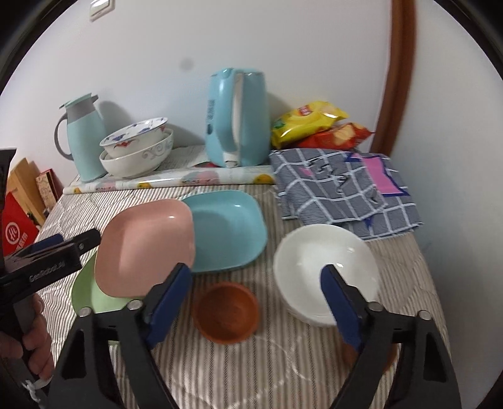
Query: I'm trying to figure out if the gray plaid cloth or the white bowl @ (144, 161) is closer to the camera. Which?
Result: The gray plaid cloth.
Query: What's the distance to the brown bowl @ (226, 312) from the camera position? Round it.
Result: 0.20 m.
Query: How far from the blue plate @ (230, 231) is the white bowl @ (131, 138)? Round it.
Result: 0.27 m.
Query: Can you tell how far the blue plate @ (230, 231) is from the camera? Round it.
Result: 0.29 m.
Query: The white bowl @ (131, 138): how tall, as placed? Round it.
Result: 0.11 m.
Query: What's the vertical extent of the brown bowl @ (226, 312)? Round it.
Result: 0.03 m.
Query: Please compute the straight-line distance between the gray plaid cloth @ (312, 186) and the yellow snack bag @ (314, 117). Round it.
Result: 0.20 m.
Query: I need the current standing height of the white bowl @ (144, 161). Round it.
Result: 0.08 m.
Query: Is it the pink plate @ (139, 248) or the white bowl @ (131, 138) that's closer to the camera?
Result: The pink plate.
